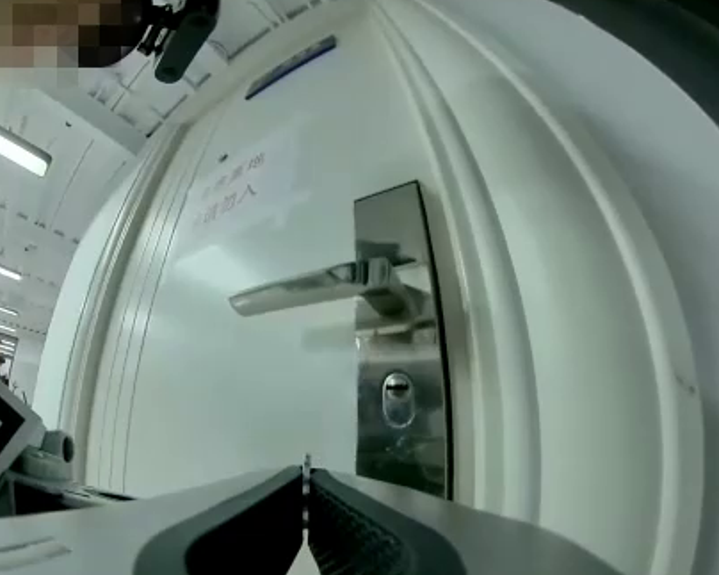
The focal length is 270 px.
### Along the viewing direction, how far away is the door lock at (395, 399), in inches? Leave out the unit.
7.0

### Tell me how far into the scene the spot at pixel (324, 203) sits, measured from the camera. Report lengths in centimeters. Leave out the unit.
31.6

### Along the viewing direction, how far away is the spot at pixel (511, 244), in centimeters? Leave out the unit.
16.5

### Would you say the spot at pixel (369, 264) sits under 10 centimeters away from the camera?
No

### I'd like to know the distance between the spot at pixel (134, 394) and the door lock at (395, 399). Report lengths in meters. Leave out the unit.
0.480

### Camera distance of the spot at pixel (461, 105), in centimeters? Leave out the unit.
23.6

